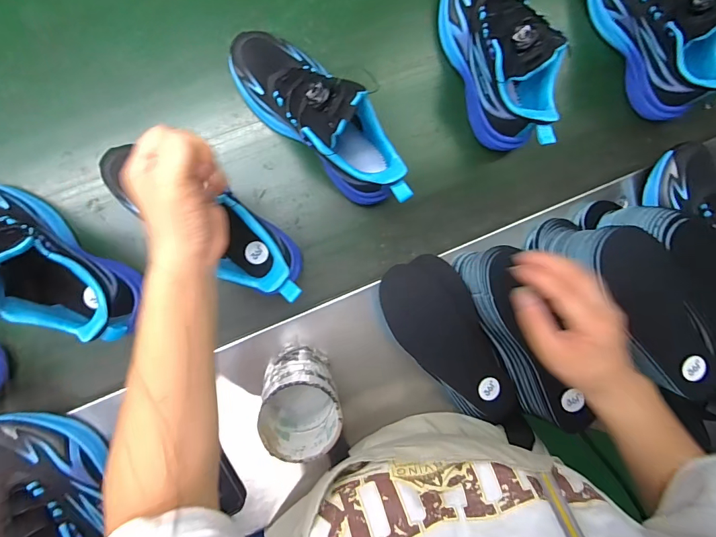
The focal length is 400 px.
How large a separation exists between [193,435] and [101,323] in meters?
0.174

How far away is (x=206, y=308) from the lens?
30.3cm

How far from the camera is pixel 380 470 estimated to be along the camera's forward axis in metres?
0.291

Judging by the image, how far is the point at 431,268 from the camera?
0.456m

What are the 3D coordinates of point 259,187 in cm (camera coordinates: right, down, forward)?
(-12.2, -10.1, 50.5)

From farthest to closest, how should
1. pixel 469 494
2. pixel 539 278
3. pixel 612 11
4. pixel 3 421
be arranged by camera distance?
pixel 612 11 → pixel 3 421 → pixel 539 278 → pixel 469 494

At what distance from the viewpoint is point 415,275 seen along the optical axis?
457 millimetres

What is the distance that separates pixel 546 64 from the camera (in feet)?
1.378

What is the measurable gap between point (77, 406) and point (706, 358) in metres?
0.719

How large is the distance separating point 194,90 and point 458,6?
33.4cm

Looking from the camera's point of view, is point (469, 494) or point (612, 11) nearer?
point (469, 494)

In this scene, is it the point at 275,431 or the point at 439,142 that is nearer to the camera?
the point at 275,431

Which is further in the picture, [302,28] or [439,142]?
[439,142]

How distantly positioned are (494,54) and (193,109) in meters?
0.355

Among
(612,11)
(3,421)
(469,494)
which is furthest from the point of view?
(612,11)

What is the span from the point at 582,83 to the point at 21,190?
73.9 cm

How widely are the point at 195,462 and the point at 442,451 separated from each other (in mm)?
178

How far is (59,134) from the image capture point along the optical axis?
0.468 m

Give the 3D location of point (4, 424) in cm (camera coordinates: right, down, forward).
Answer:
(-36.9, 16.3, 42.8)

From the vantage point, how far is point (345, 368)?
1.845ft

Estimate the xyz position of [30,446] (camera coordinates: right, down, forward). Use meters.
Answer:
(-0.340, 0.185, 0.425)

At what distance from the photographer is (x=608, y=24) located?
0.525 meters

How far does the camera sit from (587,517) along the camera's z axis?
23.1cm
